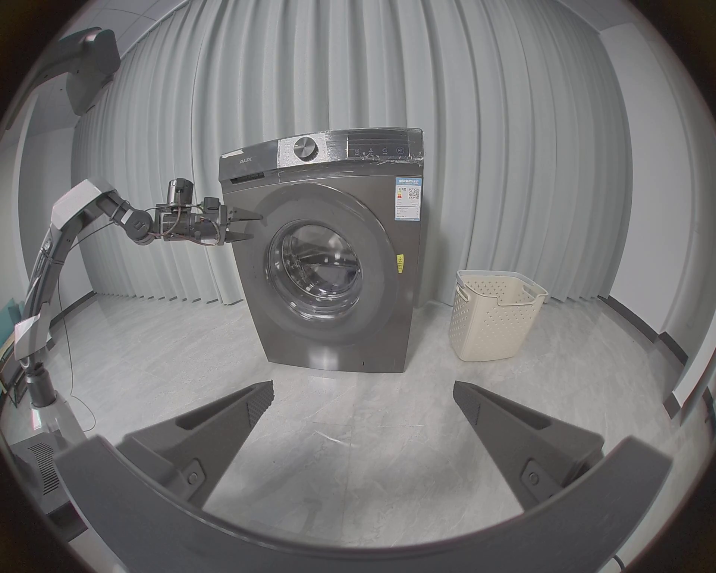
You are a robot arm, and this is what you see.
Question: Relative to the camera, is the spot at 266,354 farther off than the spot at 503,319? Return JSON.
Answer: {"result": true}

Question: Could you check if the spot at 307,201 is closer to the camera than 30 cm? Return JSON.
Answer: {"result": false}

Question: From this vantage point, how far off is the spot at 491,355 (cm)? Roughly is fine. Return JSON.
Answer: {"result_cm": 74}

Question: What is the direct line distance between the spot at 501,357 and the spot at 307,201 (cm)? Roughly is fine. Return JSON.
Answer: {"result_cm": 102}

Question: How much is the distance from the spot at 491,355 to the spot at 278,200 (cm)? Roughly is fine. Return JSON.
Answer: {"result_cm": 103}

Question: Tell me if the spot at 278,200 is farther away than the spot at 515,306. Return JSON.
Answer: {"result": false}

